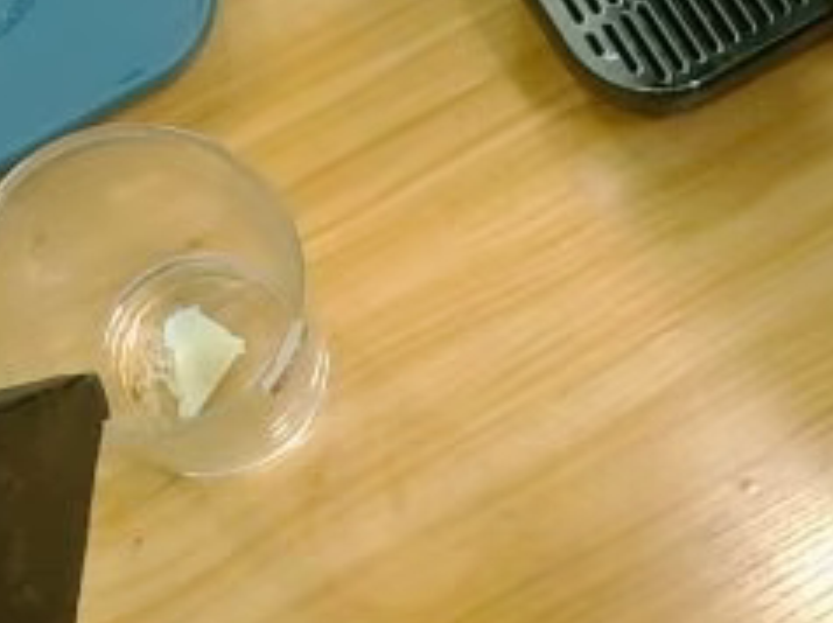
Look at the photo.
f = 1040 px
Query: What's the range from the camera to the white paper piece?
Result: Somewhere near 30.5 centimetres.
